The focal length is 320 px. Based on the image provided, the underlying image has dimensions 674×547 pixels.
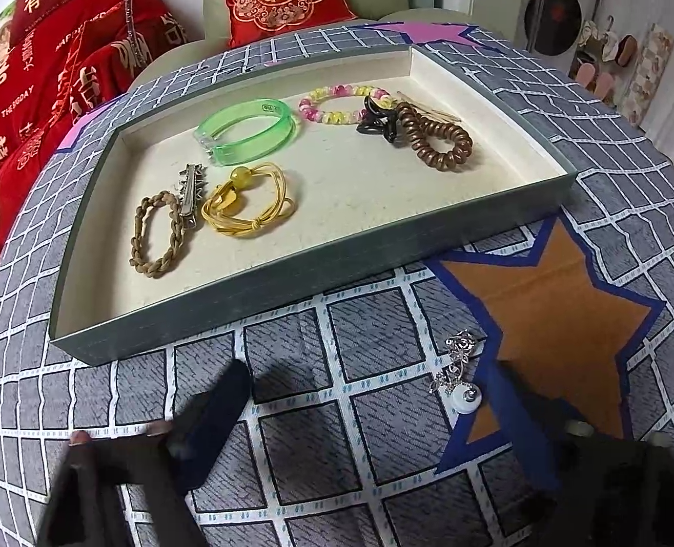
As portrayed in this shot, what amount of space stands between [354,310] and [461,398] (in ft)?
0.193

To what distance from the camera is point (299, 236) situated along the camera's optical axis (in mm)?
162

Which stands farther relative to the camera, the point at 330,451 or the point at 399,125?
the point at 399,125

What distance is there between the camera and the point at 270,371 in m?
0.127

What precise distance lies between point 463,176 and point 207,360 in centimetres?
17.4

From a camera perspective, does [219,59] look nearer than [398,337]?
No

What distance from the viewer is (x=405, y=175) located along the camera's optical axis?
0.592 feet

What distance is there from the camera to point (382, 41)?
0.347 meters

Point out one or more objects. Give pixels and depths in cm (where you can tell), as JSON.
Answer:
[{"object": "brown coil tie", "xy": [434, 138]}, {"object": "green bangle", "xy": [247, 130]}, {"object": "yellow cord bracelet", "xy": [250, 202]}, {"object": "bead bracelet", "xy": [345, 102]}, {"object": "white bead", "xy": [466, 398], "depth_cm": 11.0}, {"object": "braided brown band", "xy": [158, 237]}]

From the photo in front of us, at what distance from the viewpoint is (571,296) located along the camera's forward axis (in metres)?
0.129

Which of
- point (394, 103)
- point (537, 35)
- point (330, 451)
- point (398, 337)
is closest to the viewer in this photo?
point (330, 451)

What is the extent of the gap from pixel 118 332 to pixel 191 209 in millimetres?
84

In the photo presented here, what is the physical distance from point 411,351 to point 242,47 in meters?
0.502

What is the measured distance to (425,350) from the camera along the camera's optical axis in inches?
4.97

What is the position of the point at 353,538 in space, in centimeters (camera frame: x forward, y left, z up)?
(8.8, -0.3, -9.9)

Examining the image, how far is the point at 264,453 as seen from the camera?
109 millimetres

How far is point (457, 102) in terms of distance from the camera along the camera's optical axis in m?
0.216

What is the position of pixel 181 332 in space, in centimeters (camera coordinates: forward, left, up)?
(13.3, 7.3, -2.7)
